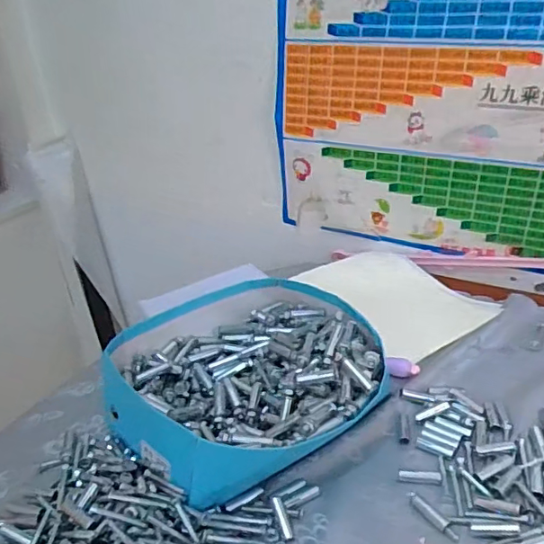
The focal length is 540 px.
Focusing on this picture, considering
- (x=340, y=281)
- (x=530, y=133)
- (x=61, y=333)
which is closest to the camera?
(x=530, y=133)

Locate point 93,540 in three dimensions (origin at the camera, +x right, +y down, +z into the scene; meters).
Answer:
(-0.154, 0.232, 0.445)

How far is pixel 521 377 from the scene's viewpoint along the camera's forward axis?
63.2 cm

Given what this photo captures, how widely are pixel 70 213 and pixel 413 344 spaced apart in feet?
2.90

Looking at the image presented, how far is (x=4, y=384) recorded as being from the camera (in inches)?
53.10

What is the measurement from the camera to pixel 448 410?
1.928 feet

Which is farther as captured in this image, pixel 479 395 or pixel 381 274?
pixel 381 274

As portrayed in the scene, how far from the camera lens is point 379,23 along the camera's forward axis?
792 mm

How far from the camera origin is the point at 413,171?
847mm

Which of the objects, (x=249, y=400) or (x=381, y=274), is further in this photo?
(x=381, y=274)

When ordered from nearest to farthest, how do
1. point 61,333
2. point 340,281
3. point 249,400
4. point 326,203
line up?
point 249,400 → point 340,281 → point 326,203 → point 61,333

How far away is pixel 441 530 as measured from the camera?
46.0cm

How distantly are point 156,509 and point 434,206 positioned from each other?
0.61m

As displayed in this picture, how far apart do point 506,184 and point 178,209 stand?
0.80 meters

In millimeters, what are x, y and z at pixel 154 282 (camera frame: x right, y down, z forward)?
(-310, 31, 1419)

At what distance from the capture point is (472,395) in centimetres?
60.6

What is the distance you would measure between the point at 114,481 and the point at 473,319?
1.757 feet

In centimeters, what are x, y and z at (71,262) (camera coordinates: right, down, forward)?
(-49.0, -2.2, 131.8)

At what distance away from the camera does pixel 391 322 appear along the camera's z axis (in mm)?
771

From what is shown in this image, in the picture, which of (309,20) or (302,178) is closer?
(309,20)

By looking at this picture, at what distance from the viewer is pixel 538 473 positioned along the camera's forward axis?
1.635 feet

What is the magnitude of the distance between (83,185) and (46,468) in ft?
2.81

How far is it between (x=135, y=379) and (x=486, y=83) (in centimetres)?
59.0
